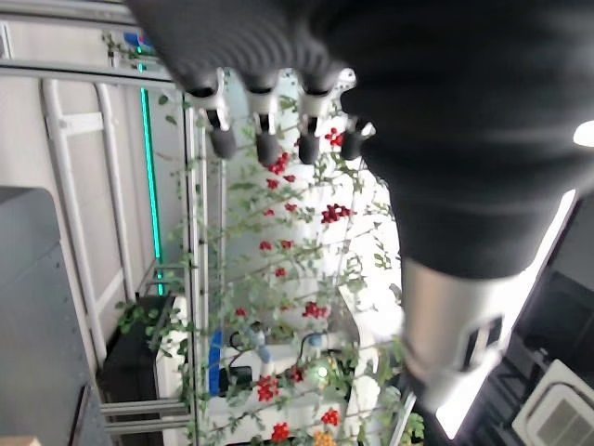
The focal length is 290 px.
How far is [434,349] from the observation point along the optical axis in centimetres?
9.1

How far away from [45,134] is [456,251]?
199.7cm

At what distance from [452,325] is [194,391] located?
3.323ft

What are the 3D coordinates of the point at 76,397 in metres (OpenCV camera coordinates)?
(-0.493, 0.342, 0.630)

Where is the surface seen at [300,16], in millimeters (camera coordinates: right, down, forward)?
(-1, -52, 68)

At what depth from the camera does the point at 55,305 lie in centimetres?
56.6

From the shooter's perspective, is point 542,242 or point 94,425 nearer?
point 542,242

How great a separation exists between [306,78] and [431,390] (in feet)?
0.417

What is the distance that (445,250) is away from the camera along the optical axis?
2.86 inches

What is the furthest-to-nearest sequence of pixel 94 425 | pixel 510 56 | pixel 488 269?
1. pixel 94 425
2. pixel 488 269
3. pixel 510 56

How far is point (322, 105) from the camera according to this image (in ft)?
0.478

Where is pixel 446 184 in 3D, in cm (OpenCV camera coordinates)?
(3.1, -1.2, 6.2)

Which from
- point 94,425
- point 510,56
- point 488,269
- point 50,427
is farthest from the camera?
point 94,425

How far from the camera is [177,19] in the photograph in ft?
0.229

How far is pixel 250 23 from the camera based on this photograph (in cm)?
7.1

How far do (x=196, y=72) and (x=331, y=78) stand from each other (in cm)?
4.9

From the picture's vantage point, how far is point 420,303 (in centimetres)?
8.6

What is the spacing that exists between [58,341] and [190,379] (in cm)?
43.3

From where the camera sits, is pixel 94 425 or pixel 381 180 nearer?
pixel 381 180

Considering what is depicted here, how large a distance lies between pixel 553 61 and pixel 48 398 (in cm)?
77.7

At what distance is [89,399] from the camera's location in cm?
69.7

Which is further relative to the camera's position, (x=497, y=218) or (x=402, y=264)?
(x=402, y=264)

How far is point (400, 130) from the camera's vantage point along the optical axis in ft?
0.212
